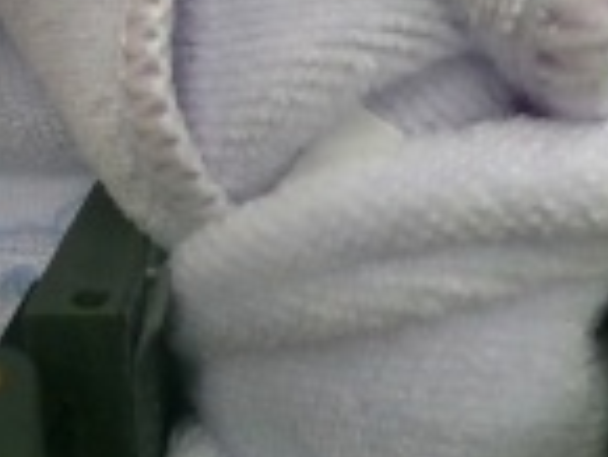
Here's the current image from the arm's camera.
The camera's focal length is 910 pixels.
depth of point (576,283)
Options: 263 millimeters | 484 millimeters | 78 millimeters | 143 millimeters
78 millimeters
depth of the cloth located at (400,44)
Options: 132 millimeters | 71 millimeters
71 millimeters
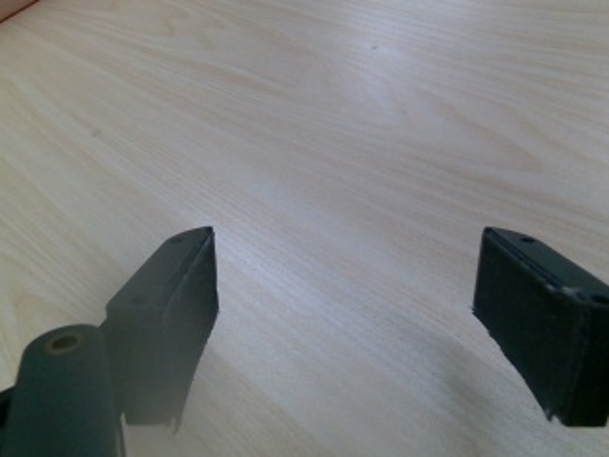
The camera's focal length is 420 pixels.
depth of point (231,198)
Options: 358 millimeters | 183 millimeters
183 millimeters
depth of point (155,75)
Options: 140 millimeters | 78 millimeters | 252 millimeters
252 millimeters
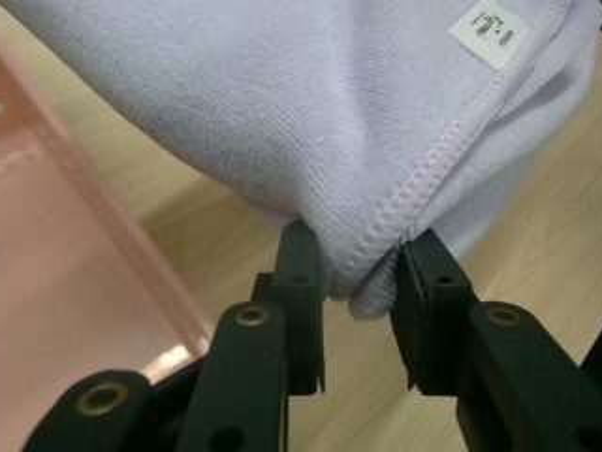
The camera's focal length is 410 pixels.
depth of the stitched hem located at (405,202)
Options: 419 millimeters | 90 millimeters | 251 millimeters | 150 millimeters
90 millimeters
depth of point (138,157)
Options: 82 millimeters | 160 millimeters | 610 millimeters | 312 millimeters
312 millimeters
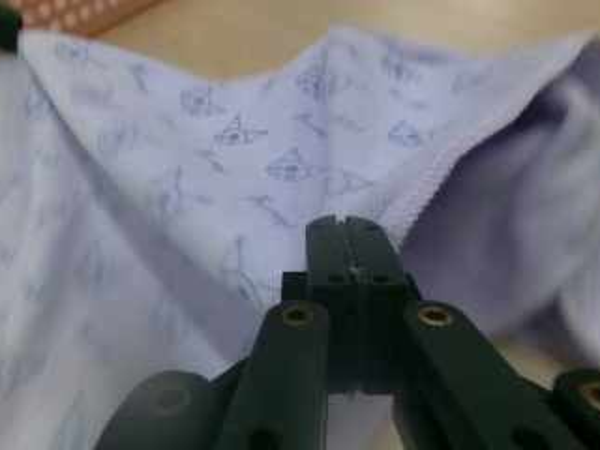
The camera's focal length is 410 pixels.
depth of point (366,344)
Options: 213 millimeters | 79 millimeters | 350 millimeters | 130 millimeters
79 millimeters
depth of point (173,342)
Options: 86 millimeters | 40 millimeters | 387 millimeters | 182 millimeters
182 millimeters
